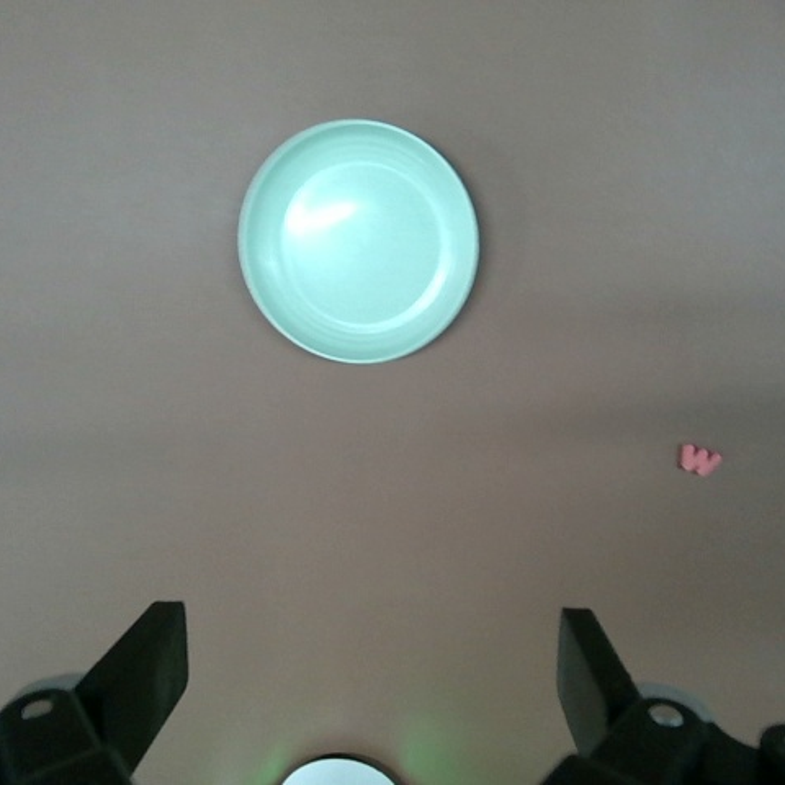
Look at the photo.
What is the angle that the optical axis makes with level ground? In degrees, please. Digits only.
76

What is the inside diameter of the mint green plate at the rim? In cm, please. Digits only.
19.0

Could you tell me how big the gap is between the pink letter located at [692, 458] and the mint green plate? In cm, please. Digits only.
24.6

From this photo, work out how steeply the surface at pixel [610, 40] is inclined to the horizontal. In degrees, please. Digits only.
0

